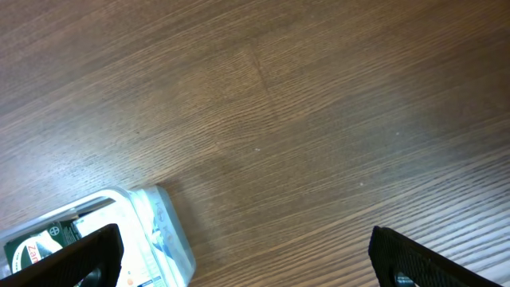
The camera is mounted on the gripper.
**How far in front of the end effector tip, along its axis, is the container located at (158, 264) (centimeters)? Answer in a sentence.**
Ignoring sideways offset, the container located at (158, 264) is ahead of the fingertips along the gripper's pointing direction by 10.5 cm.

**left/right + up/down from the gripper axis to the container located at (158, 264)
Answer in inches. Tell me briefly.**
Move 3.6 in left and 5.5 in down.

